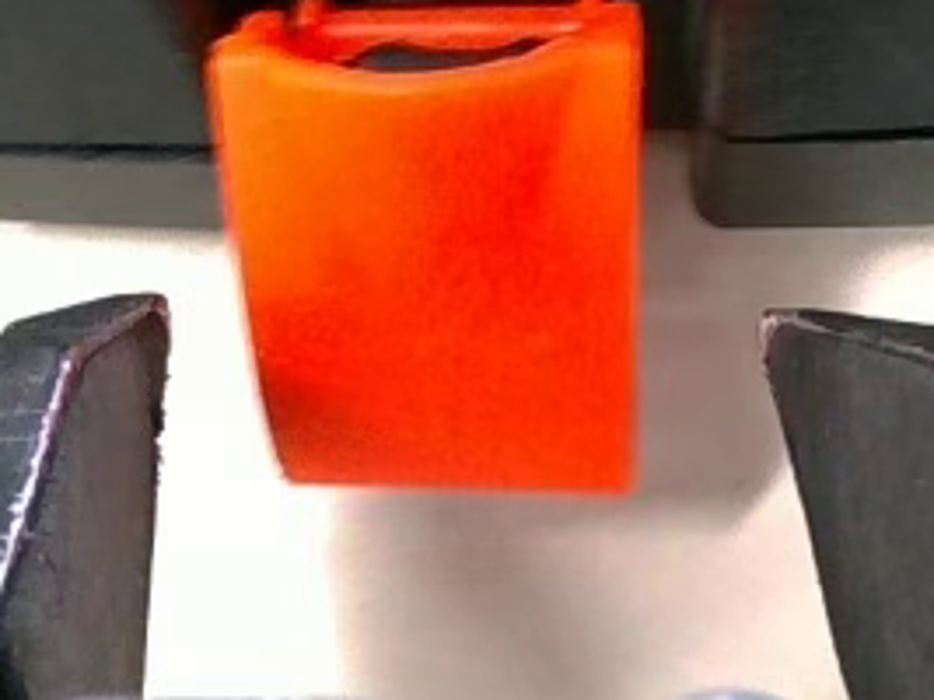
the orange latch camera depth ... 8.9 cm
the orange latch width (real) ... 2.7 cm
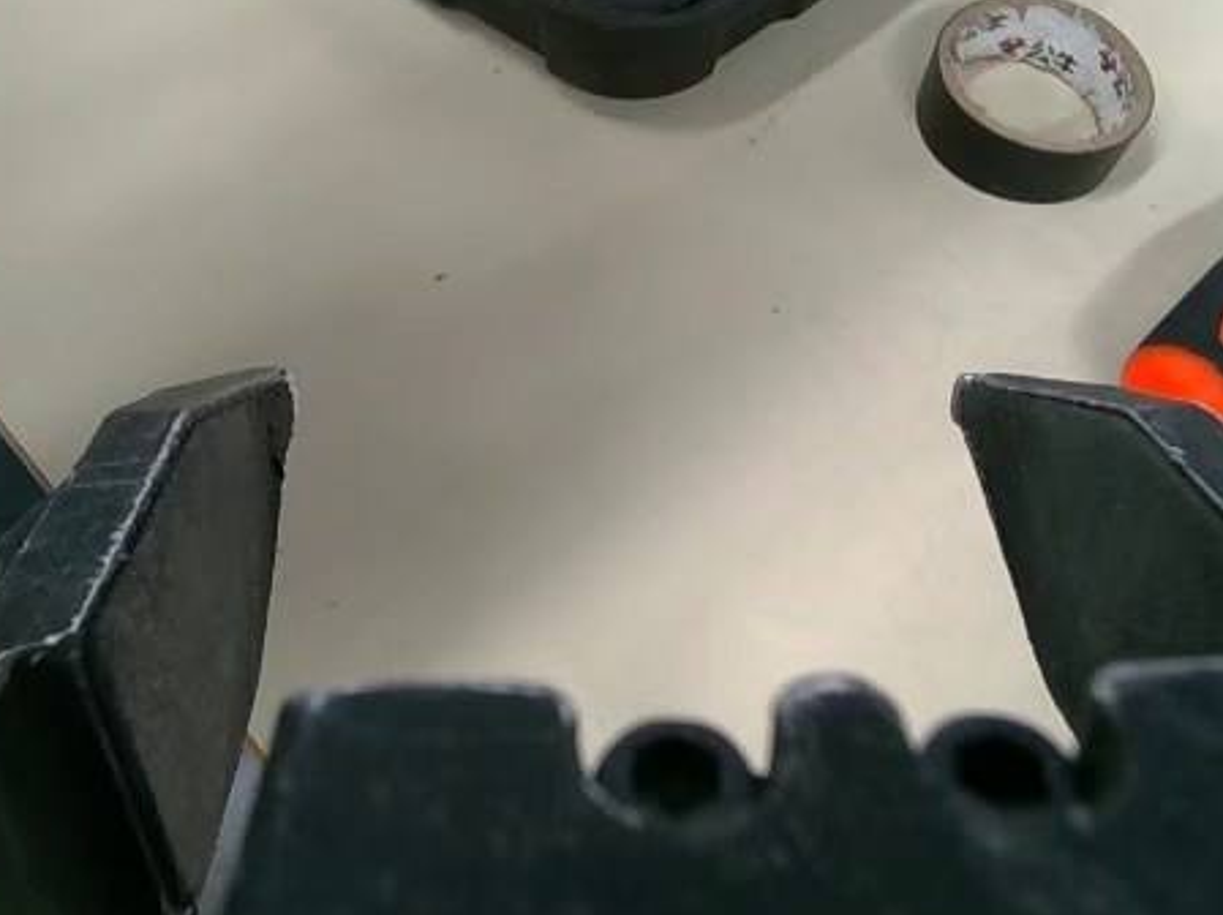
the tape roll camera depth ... 26.2 cm
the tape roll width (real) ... 4.8 cm
